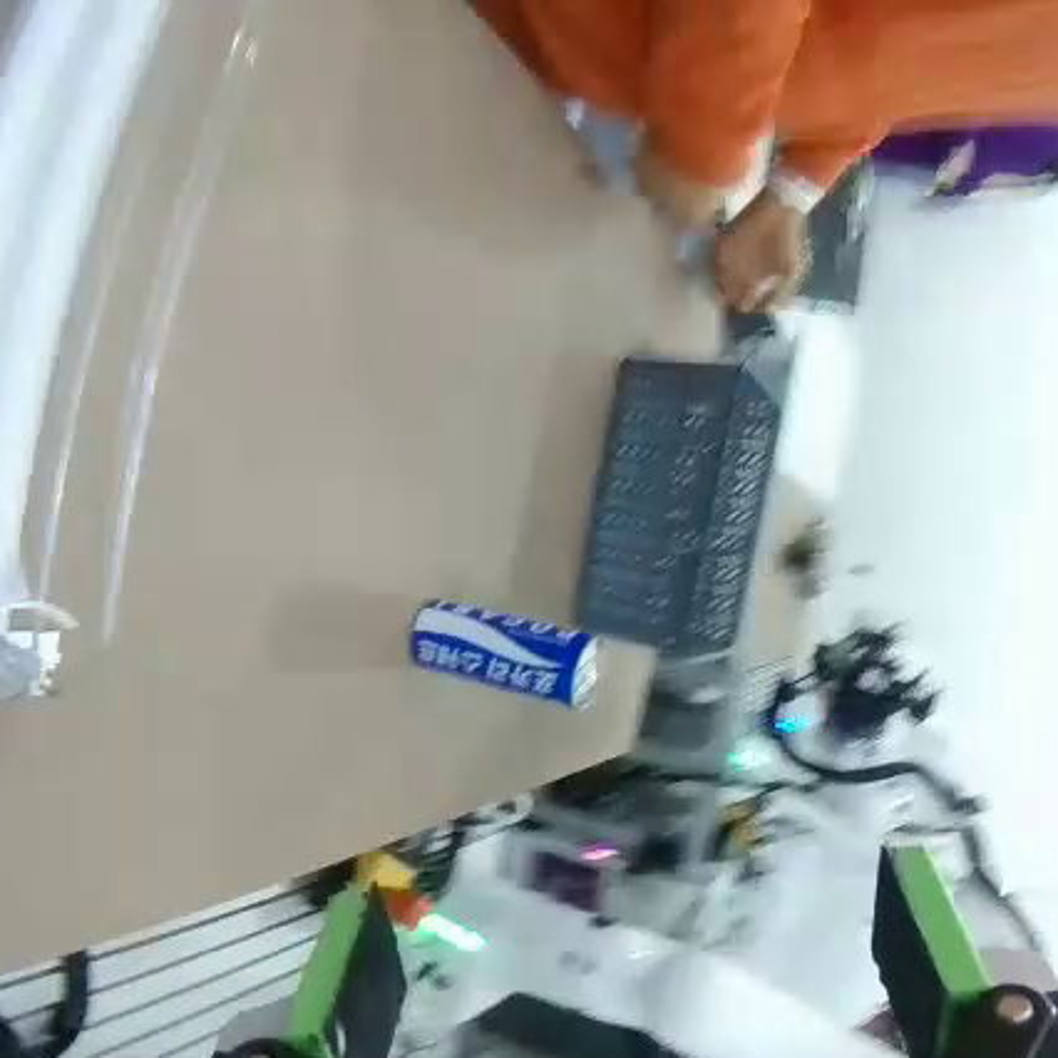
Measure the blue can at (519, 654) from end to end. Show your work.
Physical size ≈ 13.9 cm
Edges: (412, 625), (597, 675)
Apparent size = √((597 − 412)² + (675 − 625)²) = 192 px
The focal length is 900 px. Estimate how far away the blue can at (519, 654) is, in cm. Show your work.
Depth = focal length × physical size / apparent size = 900 × 13.9 / 192 = 65.2 cm
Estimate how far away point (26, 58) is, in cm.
24.6
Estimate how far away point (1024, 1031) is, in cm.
8.9
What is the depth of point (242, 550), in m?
0.455
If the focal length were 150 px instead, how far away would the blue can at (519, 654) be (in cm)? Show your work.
Depth = focal length × physical size / apparent size = 150 × 13.9 / 192 = 10.9 cm
